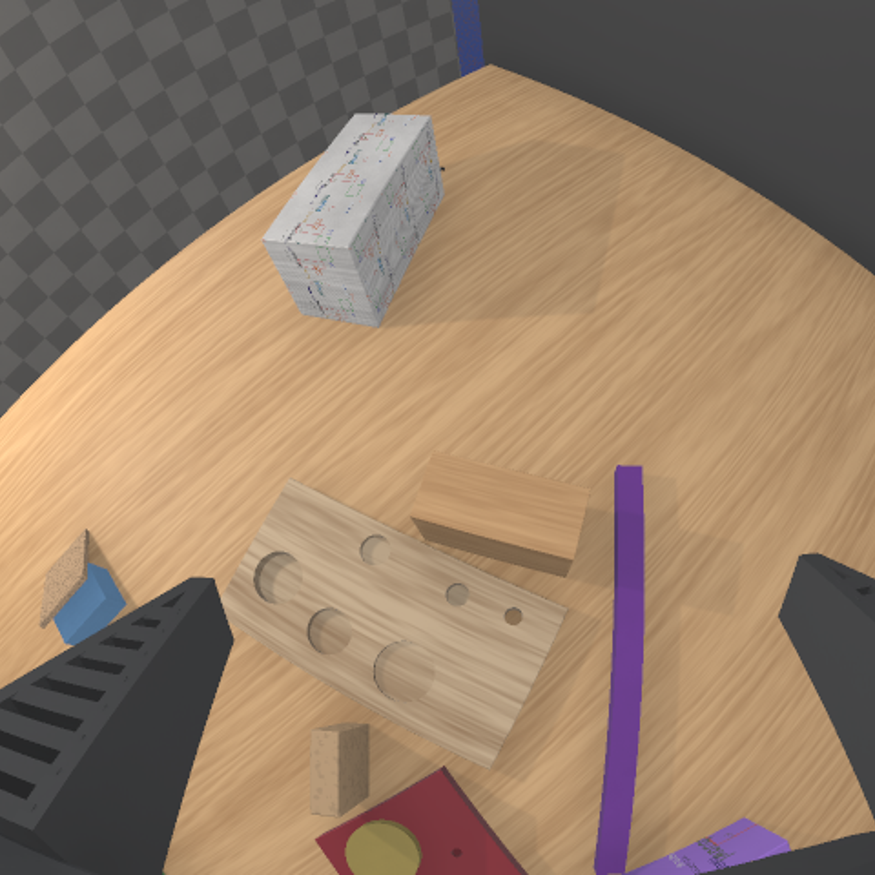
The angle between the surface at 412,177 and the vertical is 0°.
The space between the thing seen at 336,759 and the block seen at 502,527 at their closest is 122 mm.
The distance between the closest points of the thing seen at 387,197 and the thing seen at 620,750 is 209 mm.
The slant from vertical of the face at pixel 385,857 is 90°.
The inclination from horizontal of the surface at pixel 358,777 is 90°.
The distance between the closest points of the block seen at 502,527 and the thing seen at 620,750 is 22 mm.
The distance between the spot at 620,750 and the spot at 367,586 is 179 mm.
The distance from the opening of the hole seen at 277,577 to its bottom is 9 mm.
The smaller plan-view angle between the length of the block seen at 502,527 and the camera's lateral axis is 18°.
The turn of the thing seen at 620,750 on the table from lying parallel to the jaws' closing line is 84°.
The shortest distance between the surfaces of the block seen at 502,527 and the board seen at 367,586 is 4 mm.
